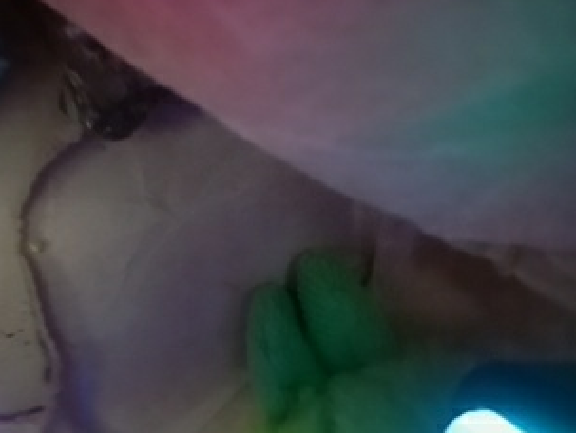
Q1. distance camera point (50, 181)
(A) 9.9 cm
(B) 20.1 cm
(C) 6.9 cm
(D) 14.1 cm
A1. A

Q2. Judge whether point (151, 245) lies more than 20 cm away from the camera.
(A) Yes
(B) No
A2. B

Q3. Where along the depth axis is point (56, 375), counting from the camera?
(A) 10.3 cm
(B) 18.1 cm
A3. A

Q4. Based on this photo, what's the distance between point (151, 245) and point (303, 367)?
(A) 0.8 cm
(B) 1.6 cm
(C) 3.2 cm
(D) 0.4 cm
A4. C

